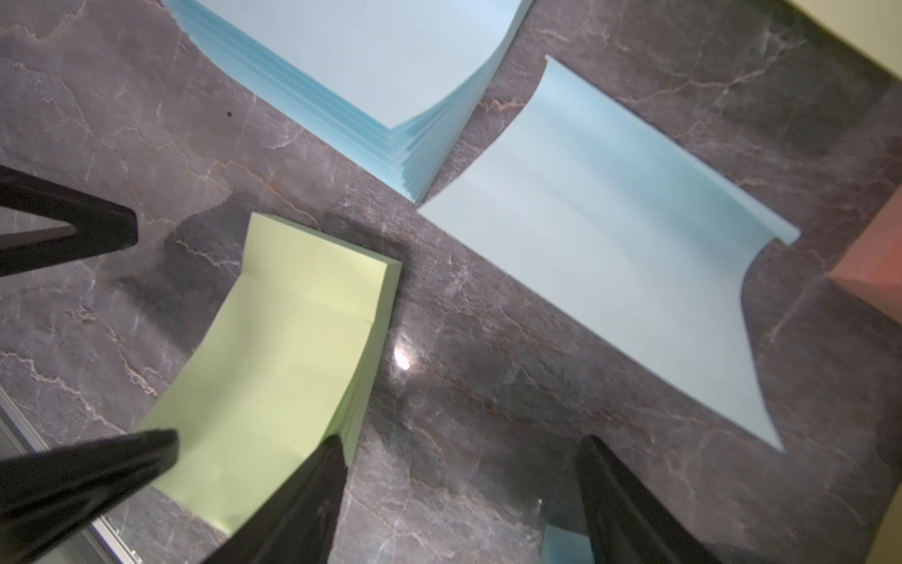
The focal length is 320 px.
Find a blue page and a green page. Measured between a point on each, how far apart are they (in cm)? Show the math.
Blue page: at (593, 210), depth ≈ 9.8 cm
Green page: at (274, 382), depth ≈ 9.7 cm
Gap in the image plane ≈ 11.0 cm
Depth gap = 9.8 - 9.7 = 0.1 cm
Distance = √(gap in the image plane² + depth gap²) = √(11.0² + 0.1²) = 11.0 cm
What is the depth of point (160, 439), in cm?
8.5
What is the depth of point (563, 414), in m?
0.101
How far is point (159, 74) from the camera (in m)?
0.129
